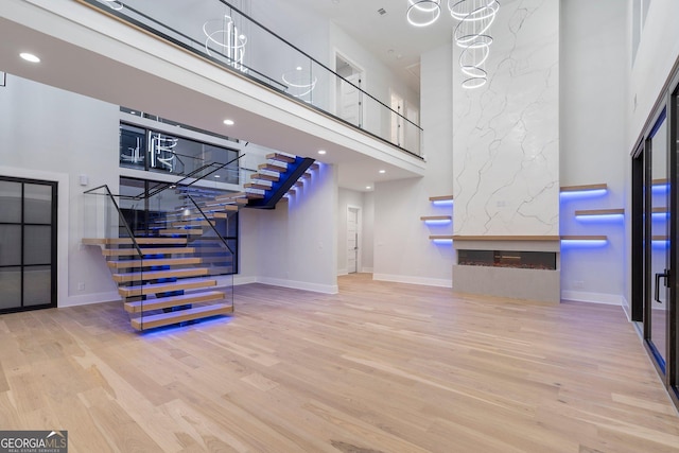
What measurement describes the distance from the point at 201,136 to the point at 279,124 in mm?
4237

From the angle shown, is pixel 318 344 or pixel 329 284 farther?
pixel 329 284

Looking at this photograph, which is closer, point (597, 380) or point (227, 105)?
point (597, 380)

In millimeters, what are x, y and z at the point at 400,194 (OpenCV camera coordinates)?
(1784, -931, 9102)

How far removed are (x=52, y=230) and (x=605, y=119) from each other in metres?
11.0

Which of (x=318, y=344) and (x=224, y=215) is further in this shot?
(x=224, y=215)

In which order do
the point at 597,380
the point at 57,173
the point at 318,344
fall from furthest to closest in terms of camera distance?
1. the point at 57,173
2. the point at 318,344
3. the point at 597,380

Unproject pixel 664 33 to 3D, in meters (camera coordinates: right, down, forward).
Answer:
(2.83, -1.68, 2.71)

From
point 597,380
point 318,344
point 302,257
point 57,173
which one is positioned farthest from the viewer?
point 302,257

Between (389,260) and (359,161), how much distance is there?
3421 millimetres

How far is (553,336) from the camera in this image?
4113 mm

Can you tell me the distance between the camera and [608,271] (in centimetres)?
625

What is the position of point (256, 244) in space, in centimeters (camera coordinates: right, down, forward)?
(-247, 53, 923)

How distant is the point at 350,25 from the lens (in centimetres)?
789

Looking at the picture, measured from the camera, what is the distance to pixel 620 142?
6191 millimetres

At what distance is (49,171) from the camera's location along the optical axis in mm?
5785

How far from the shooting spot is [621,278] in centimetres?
615

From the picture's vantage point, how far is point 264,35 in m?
8.61

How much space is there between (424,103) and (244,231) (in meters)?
6.34

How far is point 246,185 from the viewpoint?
24.5 feet

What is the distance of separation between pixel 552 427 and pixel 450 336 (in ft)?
6.33

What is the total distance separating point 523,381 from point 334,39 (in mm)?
8058

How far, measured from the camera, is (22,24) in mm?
2594
